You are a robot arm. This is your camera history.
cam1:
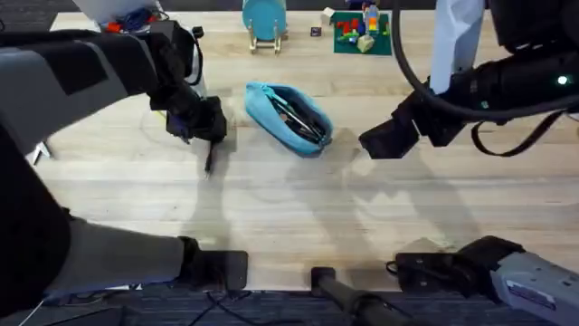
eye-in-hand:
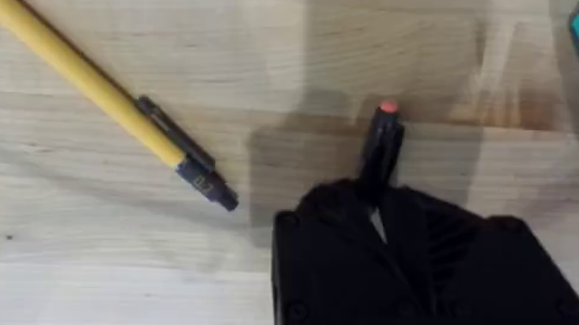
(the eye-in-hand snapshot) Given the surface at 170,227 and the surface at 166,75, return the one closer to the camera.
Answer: the surface at 166,75
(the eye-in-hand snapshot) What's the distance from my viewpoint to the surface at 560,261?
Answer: 0.243 metres
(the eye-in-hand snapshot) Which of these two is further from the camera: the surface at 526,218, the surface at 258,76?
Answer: the surface at 526,218
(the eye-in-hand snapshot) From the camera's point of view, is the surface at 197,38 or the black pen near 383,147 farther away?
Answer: the black pen near 383,147
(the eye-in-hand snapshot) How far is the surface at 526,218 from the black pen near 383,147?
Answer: 0.089 metres
